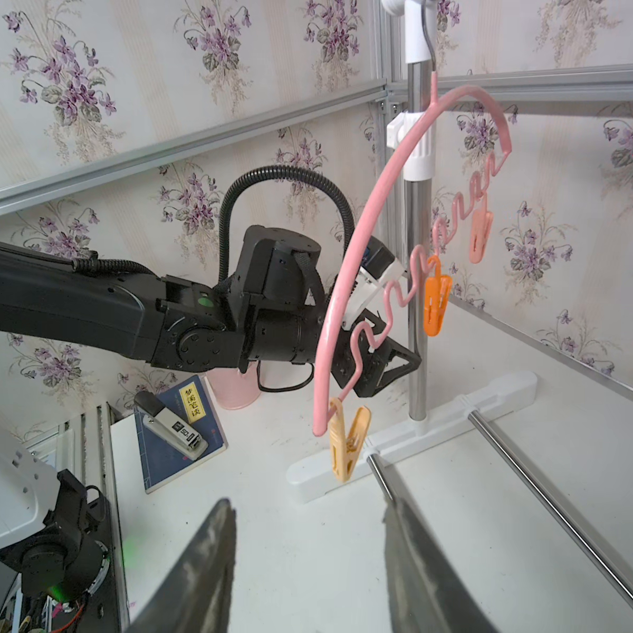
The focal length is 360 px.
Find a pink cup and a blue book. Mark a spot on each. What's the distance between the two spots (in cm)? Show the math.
Pink cup: at (235, 387), depth ≈ 61.5 cm
Blue book: at (185, 399), depth ≈ 66.6 cm
Gap across the image ≈ 10.6 cm
Depth gap = 66.6 - 61.5 = 5.1 cm
Total distance = sqrt(gap across the image^2 + depth gap^2) = sqrt(10.6^2 + 5.1^2) = 11.8 cm
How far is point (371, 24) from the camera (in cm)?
67.3
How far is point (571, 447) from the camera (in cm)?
48.3
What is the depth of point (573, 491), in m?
0.438
